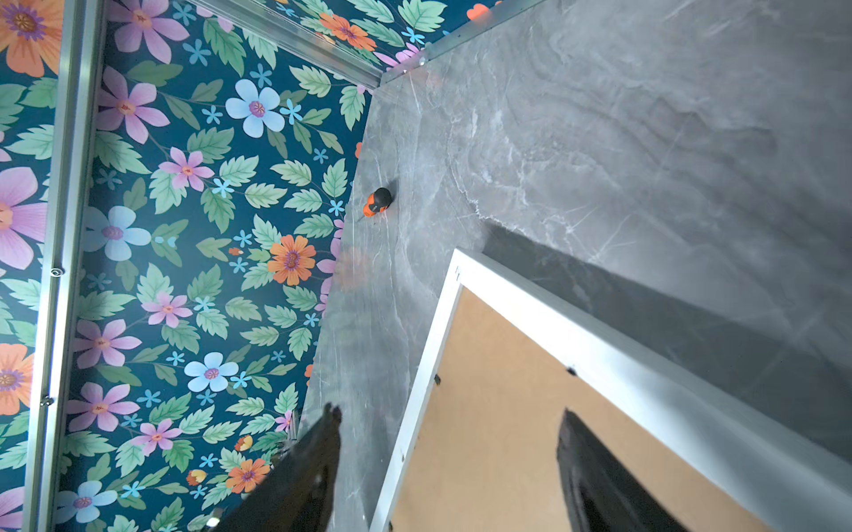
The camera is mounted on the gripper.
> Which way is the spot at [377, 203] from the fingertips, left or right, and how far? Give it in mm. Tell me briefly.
It's 83 millimeters to the left.
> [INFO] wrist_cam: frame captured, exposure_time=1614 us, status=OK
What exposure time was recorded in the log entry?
1614 us
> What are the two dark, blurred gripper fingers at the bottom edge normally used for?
They are normally used for grasping and holding objects.
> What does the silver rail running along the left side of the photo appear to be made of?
Metal, possibly aluminium
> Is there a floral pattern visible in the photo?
Yes, there is.
